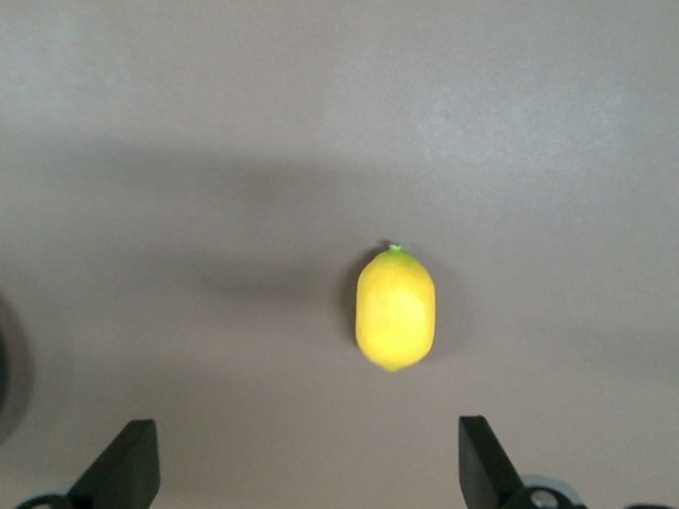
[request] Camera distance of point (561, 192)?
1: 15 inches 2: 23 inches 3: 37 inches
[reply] 1
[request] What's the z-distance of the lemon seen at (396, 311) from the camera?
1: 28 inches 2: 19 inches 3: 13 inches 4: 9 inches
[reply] 3
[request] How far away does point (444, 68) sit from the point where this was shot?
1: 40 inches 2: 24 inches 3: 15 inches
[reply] 3
